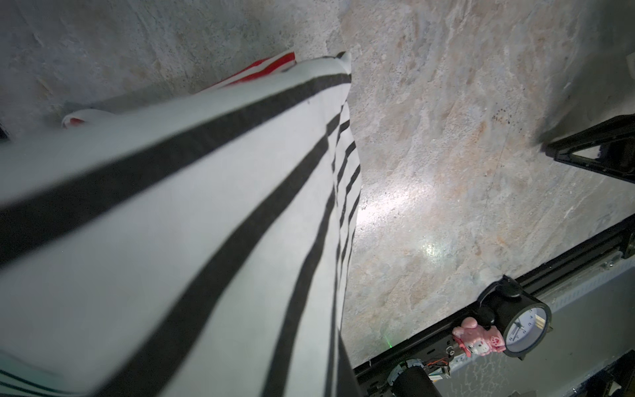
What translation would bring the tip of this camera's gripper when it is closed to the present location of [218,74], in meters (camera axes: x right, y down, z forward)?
(-0.083, -0.157, 0.102)

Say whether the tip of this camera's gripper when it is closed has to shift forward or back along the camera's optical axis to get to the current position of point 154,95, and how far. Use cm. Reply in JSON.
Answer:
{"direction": "forward", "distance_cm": 9.5}

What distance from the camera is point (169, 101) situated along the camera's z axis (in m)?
0.186

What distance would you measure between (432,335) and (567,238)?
302 millimetres

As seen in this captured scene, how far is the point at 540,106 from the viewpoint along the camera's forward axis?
29.9 cm

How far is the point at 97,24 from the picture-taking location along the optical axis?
0.167m

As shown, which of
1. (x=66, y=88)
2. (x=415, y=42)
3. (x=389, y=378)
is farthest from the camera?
(x=389, y=378)

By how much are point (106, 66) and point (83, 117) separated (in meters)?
0.042

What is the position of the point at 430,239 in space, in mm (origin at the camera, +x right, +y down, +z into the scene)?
(168, 48, 320)

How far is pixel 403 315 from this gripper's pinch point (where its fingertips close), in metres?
0.319

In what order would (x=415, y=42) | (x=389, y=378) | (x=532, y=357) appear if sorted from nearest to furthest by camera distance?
(x=415, y=42) < (x=389, y=378) < (x=532, y=357)

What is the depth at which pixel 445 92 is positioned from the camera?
0.258 metres

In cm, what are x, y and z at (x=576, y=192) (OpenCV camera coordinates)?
(44.2, -1.8, 37.3)

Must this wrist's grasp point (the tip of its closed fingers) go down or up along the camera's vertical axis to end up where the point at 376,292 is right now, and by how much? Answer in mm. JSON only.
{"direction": "down", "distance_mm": 71}

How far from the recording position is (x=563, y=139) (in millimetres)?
307

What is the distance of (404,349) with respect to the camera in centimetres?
37.3

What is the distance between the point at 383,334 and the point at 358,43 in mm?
373

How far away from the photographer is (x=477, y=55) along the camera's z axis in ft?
0.834

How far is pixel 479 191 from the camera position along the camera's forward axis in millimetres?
317

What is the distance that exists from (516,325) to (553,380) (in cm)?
42.0

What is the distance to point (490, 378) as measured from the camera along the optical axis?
48.2cm

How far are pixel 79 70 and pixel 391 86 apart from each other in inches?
10.81

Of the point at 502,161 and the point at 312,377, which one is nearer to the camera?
the point at 312,377

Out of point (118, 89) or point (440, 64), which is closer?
point (118, 89)

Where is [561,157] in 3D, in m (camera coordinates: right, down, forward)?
(0.325, -0.056, 0.291)

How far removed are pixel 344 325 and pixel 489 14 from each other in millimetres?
398

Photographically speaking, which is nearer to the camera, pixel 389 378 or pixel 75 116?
pixel 75 116
